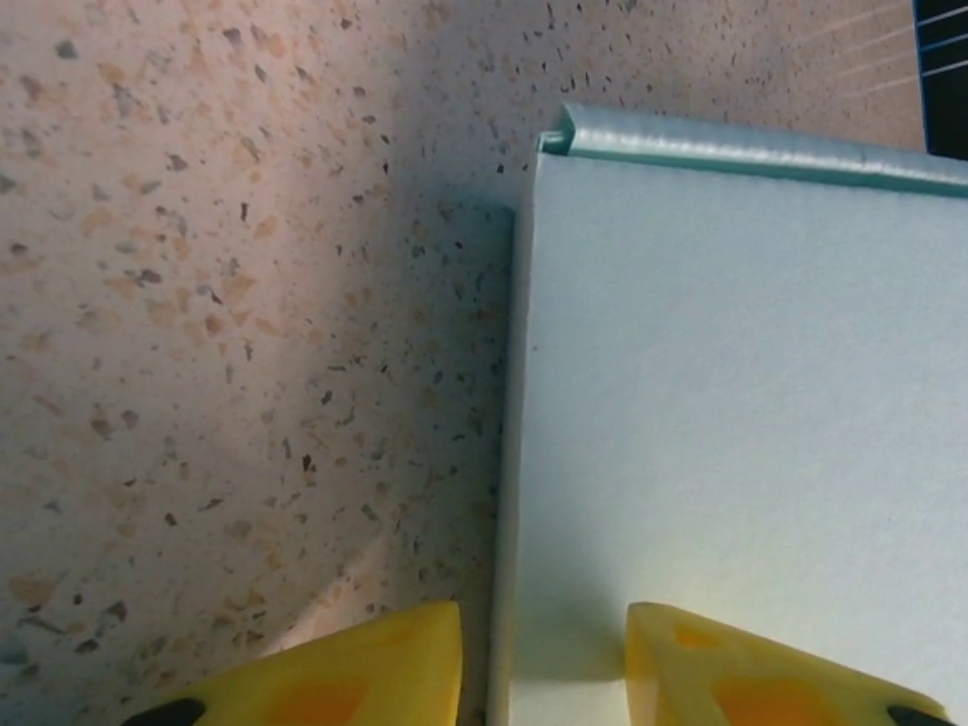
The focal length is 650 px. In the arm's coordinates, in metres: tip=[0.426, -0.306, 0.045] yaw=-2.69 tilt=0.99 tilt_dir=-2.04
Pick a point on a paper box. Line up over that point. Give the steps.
Paper box: at (785, 366)
Spot straight below the gripper: (534, 632)
Error right in the picture ≈ 0.035 m
Error up in the picture ≈ 0.041 m
Picture right, in the arm's axes = (cos(yaw), sin(yaw)) = (cos(-2.69), sin(-2.69)) = (-0.900, -0.436)
Picture up, in the arm's axes = (-sin(yaw), cos(yaw)) = (0.436, -0.900)
Move = error right × picture right + error up × picture up = 0.035 × (-0.900, -0.436) + 0.041 × (0.436, -0.900) = (-0.014, -0.052) m
Target = tip + move = (0.426, -0.306) + (-0.014, -0.052) = (0.412, -0.358) m
Length of the move = √((-0.014)² + (-0.052)²) = 0.054 m
Lined up to begin with (within 0.02 m)? 0.054 ≥ 0.02, so no
